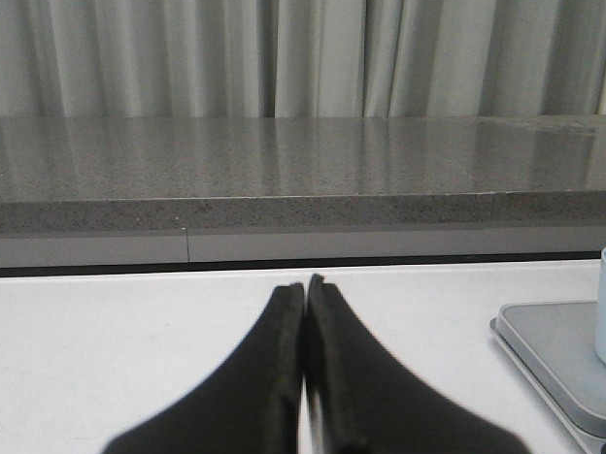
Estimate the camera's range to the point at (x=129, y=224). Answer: 21.9 inches
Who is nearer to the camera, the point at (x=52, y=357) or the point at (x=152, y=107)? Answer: the point at (x=52, y=357)
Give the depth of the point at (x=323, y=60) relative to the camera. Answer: 43.9 inches
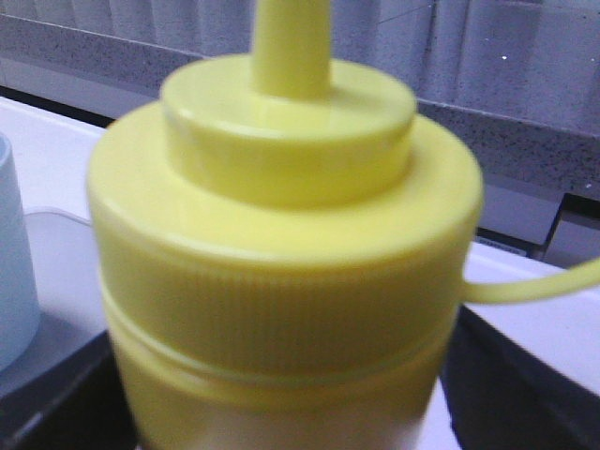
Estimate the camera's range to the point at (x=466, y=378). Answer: 4.1 inches
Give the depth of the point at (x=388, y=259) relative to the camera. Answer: 2.1 inches
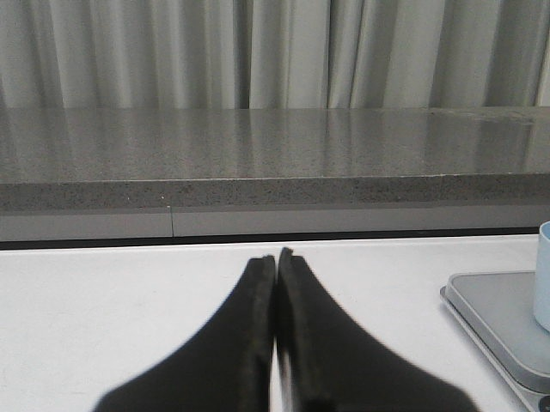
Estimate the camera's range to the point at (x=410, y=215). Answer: 23.8 inches
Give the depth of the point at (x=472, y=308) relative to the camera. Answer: 15.5 inches
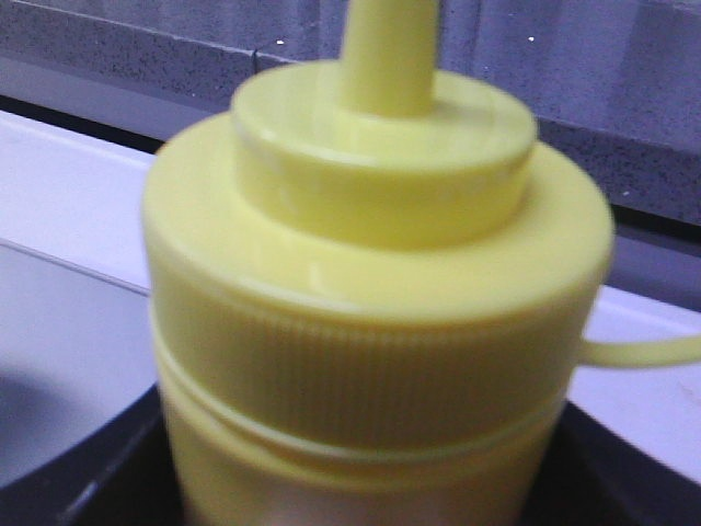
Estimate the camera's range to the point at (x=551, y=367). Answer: 2.5 inches
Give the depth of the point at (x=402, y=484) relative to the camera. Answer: 2.5 inches
